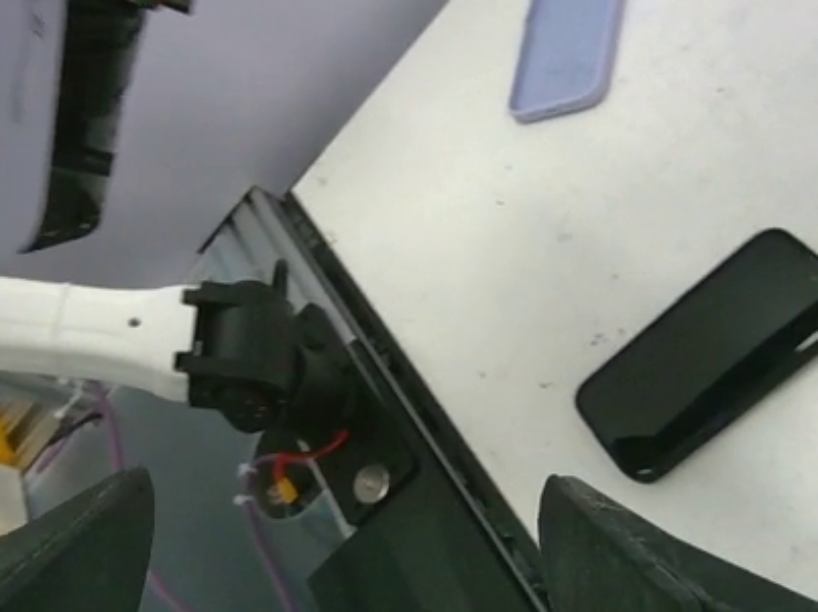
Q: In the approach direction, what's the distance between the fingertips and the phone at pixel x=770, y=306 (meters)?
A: 0.22 meters.
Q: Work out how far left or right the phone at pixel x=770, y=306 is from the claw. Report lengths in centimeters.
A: Right by 22 centimeters.
